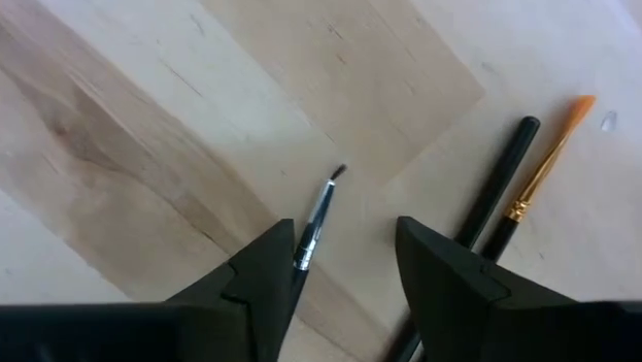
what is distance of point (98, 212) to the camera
Approximately 10.0 centimetres.
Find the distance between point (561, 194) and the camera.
Approximately 9.9 centimetres.
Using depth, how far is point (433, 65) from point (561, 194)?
Approximately 5.5 centimetres.
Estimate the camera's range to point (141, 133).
Approximately 9.5 centimetres.
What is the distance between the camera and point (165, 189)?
Approximately 9.8 centimetres.
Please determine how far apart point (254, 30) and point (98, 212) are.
Approximately 7.1 centimetres.
